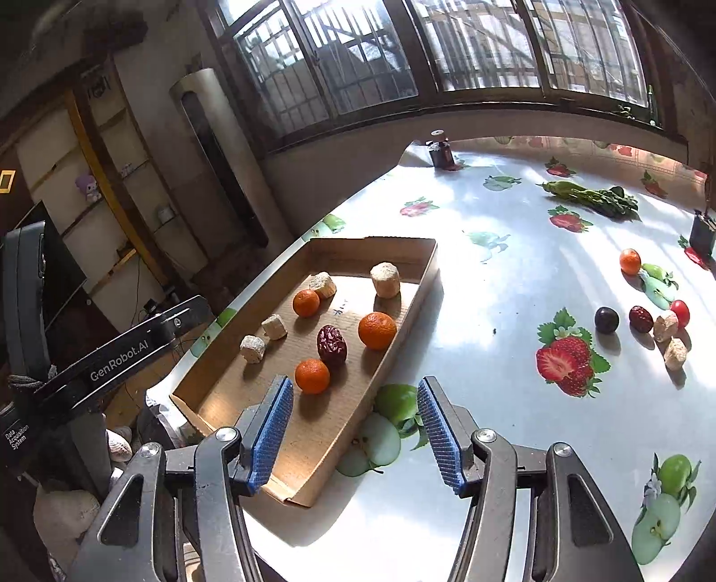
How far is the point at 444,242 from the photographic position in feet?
1.187

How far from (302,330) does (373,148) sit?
141.3cm

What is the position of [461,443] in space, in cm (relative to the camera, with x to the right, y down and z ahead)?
(3.3, 4.1, 7.2)

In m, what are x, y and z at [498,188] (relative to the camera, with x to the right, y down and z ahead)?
(0.278, -0.231, 0.439)

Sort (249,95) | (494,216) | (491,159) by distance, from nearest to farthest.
(494,216) → (491,159) → (249,95)

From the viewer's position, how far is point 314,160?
1.624 m

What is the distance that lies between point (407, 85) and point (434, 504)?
5.659 feet

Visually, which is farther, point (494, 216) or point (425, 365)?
point (494, 216)

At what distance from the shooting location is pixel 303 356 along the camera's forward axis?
0.286m

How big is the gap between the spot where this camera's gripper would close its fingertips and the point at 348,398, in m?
0.111

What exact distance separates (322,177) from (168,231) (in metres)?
1.160

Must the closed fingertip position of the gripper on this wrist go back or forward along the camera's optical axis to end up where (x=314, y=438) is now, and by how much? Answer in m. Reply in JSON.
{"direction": "forward", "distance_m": 0.084}

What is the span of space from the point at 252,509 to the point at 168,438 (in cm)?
13.8

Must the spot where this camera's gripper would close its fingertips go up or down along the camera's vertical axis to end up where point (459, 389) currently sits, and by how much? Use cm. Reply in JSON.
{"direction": "down", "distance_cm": 2.9}

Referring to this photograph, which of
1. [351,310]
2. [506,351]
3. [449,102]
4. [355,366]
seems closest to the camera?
[506,351]

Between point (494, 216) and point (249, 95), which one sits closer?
point (494, 216)

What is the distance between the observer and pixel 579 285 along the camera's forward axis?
225mm

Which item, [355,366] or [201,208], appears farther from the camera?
[201,208]

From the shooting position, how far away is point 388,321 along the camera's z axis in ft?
0.824

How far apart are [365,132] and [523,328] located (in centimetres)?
148.9

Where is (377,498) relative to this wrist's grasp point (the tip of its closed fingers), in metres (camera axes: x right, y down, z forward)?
(0.016, 0.099, 0.033)

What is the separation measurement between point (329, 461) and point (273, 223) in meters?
2.022

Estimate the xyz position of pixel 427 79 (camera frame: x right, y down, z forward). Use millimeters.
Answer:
(386, -1198, 1024)

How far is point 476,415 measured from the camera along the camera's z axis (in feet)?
0.604

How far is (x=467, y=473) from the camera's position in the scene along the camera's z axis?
64 millimetres

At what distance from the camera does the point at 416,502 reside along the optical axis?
0.498 ft

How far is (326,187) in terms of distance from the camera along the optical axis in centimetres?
174.3
